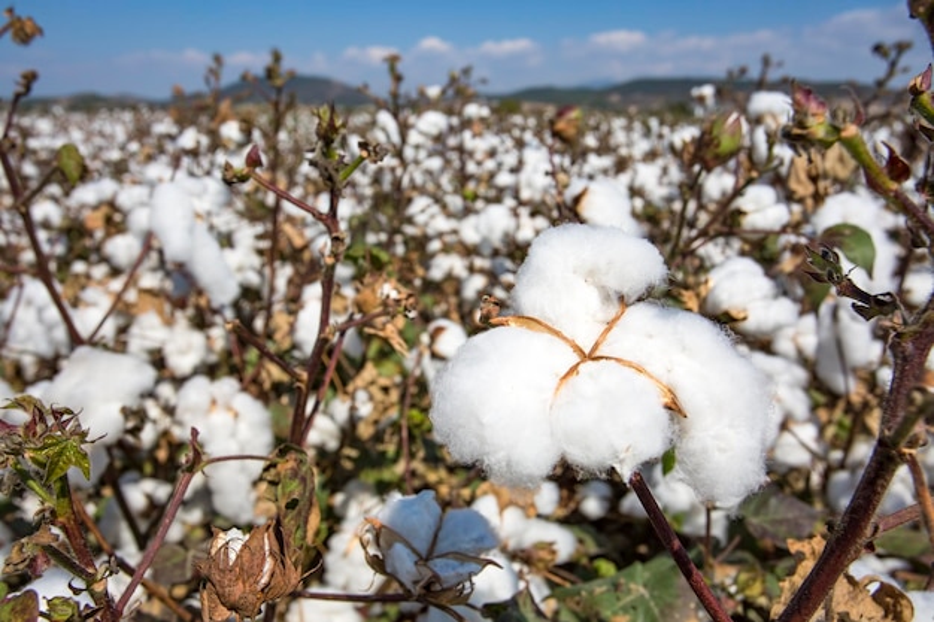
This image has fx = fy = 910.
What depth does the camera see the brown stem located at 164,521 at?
Around 293 millimeters.
